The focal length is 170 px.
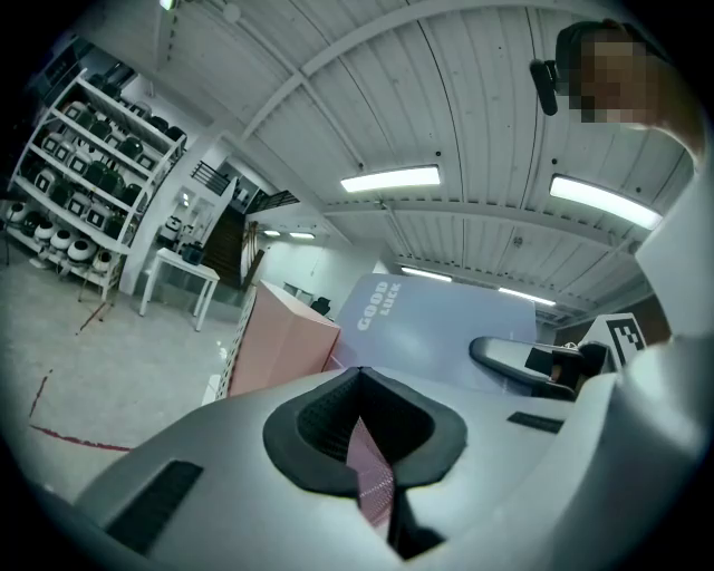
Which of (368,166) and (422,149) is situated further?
(368,166)

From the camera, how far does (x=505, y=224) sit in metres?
1.794

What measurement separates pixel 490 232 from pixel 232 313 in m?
5.121

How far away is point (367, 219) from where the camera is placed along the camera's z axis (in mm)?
3306

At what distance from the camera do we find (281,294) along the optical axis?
0.234 meters

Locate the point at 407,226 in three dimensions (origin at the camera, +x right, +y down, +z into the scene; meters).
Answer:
(0.936, -1.097, 3.017)

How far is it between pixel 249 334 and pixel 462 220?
2805 millimetres

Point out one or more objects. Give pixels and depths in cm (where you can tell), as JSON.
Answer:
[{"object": "tall pink box", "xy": [279, 346], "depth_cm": 14.0}, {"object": "notebook", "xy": [441, 329]}]

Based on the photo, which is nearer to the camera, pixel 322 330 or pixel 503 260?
pixel 322 330

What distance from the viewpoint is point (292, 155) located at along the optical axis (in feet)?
7.269

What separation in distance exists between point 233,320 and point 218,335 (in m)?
0.992

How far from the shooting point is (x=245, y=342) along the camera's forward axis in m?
0.219

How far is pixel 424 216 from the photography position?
252.6 centimetres

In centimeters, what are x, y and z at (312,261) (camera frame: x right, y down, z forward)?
(-128.4, -66.9, 467.9)

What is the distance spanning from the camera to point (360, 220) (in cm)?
344.6

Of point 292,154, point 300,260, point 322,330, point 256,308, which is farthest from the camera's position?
point 300,260

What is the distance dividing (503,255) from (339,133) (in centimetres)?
312.2

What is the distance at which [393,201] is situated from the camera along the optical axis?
8.042 feet
